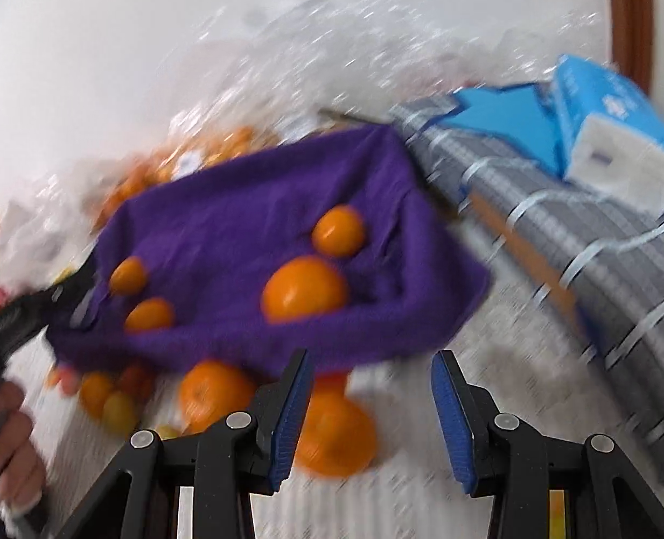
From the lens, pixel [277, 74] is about 36.4 centimetres away.
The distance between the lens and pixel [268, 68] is 36.5 centimetres.
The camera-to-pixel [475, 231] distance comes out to 20.3 centimetres.
